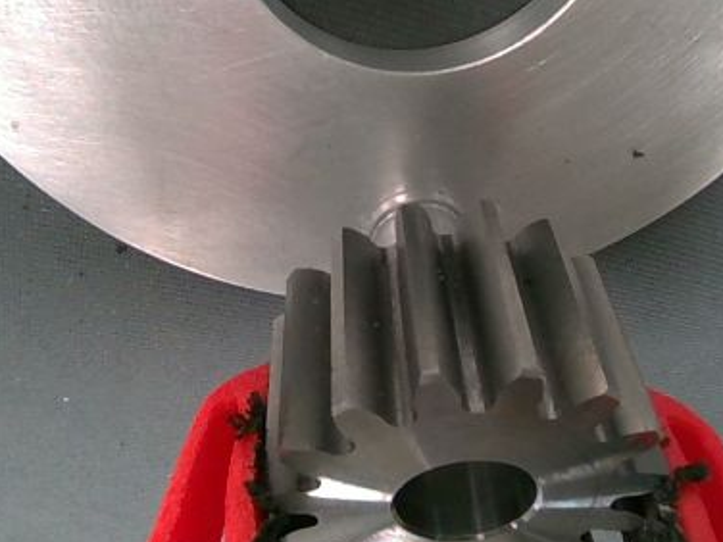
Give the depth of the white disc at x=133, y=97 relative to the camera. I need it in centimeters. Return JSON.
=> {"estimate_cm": 9.9}
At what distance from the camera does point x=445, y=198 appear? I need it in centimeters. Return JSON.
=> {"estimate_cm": 11.5}
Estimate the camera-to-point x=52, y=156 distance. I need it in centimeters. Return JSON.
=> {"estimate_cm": 10.4}
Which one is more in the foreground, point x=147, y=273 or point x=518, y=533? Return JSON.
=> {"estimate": "point x=518, y=533"}
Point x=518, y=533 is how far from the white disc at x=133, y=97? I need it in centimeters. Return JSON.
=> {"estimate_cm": 7.2}
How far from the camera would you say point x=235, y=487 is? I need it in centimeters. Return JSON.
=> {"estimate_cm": 7.9}
